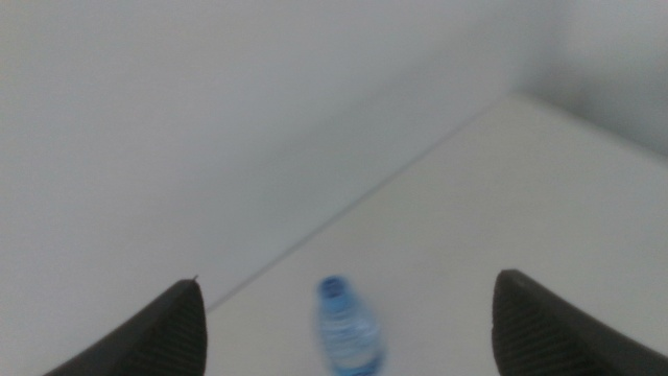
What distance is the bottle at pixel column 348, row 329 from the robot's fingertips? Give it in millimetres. 355 millimetres
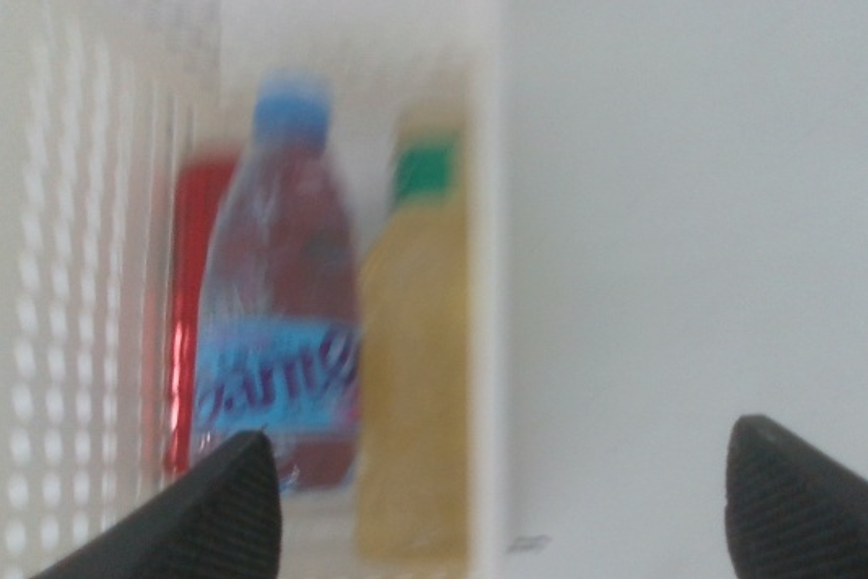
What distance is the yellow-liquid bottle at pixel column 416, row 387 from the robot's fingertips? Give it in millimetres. 166 millimetres
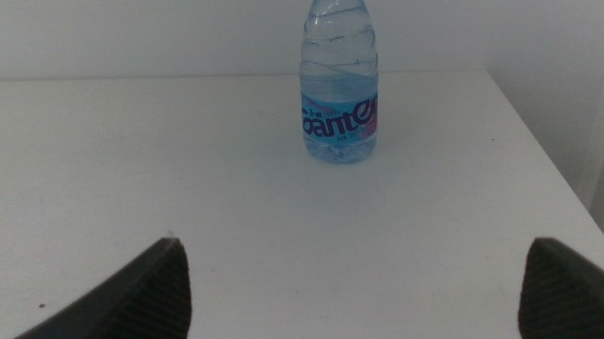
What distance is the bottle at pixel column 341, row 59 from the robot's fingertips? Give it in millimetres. 311 millimetres
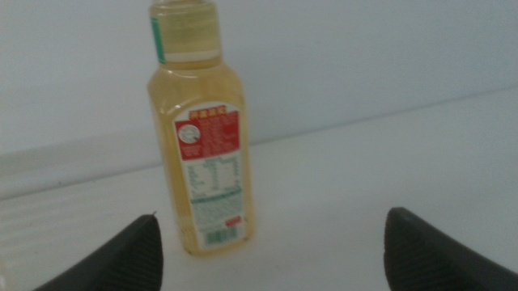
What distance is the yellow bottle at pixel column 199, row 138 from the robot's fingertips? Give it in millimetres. 123 millimetres
